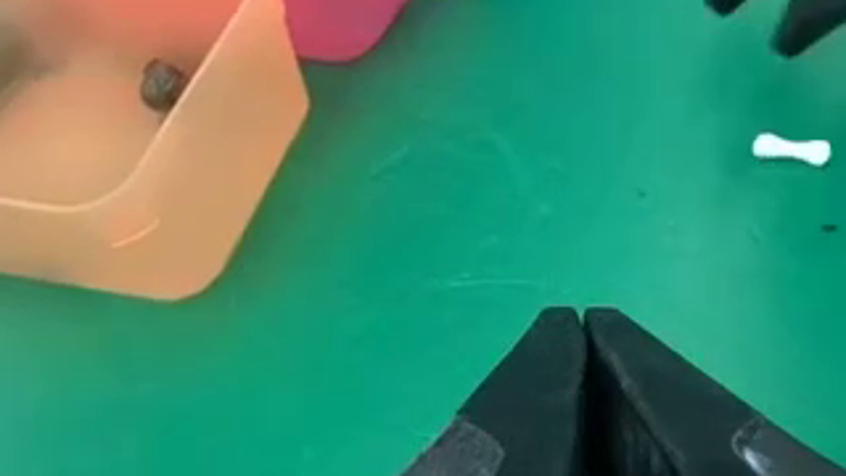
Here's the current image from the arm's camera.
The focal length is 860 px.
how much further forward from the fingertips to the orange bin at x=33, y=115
0.305 metres
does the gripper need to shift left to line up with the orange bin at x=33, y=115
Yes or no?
yes
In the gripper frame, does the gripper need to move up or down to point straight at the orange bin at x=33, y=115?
down
